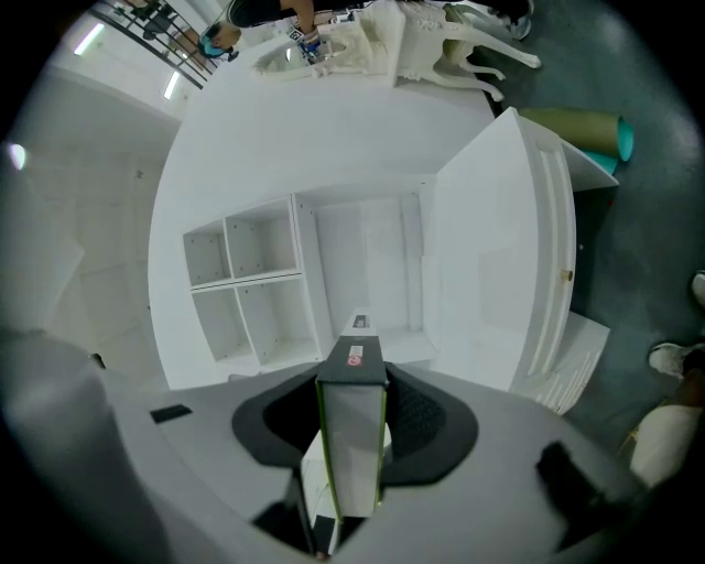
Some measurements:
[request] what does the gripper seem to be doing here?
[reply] it's holding a box in front of an open white cabinet, probably to put it inside.
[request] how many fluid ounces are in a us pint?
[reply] 16 fluid ounces
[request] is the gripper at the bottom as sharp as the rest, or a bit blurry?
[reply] a bit blurry
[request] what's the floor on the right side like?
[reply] smooth and dark grey-green
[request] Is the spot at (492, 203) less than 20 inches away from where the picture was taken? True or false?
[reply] true
